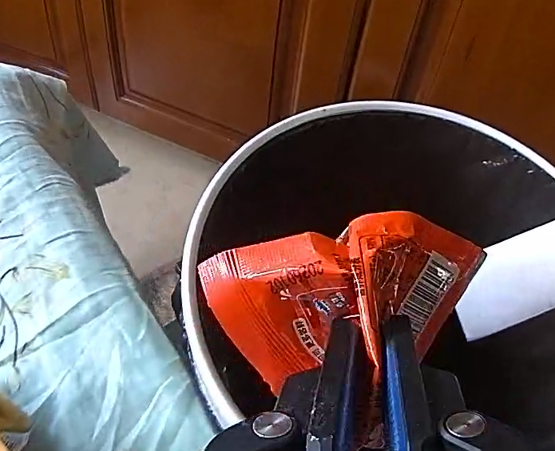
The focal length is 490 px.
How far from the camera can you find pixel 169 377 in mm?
185

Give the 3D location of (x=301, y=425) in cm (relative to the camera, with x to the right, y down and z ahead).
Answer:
(0.3, 3.5, 8.1)

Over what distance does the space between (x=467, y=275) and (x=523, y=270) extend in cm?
4.4

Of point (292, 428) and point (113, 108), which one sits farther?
point (113, 108)

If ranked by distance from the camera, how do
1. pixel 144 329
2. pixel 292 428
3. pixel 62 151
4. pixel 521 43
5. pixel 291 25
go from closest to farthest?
pixel 292 428 < pixel 144 329 < pixel 62 151 < pixel 521 43 < pixel 291 25

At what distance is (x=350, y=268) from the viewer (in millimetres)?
121

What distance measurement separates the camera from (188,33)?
652mm

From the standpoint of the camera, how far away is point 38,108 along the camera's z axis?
31.5cm

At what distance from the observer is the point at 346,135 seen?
0.246 meters

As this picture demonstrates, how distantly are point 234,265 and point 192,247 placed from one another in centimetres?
5.6

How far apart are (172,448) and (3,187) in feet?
0.516

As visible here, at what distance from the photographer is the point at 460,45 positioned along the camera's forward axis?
0.495 meters

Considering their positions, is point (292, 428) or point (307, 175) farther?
point (307, 175)

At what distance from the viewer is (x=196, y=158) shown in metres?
0.868

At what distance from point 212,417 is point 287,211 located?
0.365 ft

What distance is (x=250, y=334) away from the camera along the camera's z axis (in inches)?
5.18

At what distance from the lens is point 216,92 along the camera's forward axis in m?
0.718

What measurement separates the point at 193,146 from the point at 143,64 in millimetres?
170

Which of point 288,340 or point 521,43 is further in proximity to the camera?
point 521,43

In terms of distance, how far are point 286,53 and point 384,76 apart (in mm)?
130

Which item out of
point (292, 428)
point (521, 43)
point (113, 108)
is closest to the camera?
point (292, 428)

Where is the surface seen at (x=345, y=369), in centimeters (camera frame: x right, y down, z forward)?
(1.3, 2.9, 9.6)

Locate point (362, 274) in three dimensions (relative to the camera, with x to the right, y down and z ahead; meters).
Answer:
(0.021, 0.012, 0.118)
